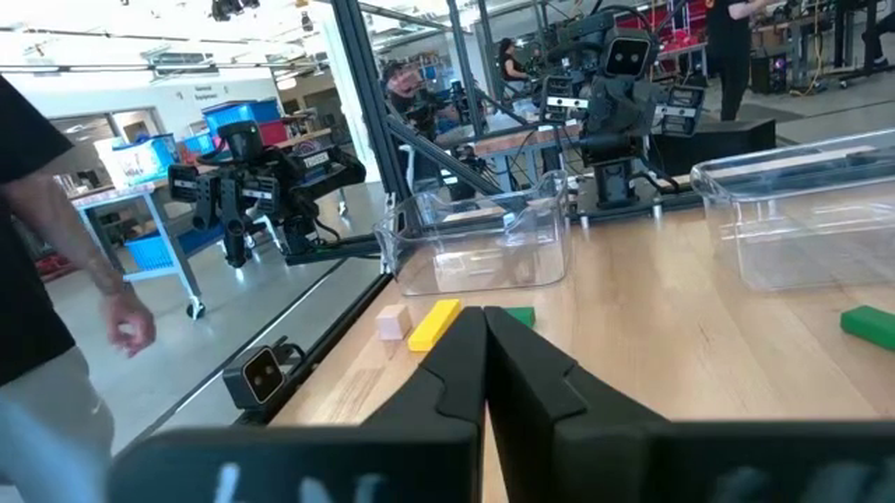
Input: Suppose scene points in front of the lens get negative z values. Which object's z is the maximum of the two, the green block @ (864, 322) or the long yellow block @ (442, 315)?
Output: The green block
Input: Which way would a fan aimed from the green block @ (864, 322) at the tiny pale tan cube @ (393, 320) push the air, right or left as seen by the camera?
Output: Left
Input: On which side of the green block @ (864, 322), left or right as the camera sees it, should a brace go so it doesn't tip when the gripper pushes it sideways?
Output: Right
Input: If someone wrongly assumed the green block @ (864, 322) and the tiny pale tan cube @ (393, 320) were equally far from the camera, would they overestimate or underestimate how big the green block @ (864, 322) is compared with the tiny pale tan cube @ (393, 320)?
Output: Overestimate
